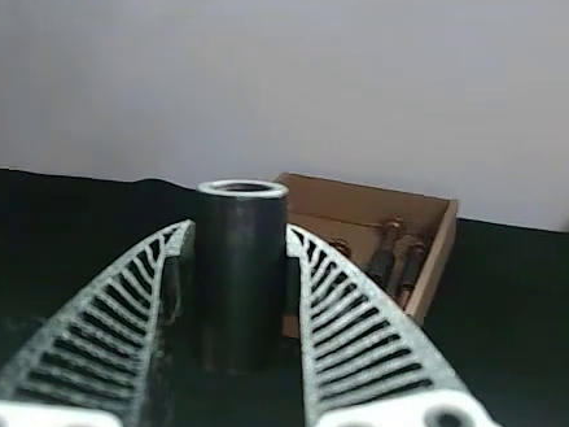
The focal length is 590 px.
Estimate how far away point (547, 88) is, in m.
0.455
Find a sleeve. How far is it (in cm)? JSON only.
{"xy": [239, 273], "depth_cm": 12.3}
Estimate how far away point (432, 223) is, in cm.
49.8
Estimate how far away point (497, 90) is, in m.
0.470
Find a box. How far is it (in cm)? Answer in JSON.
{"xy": [420, 227], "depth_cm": 50.3}
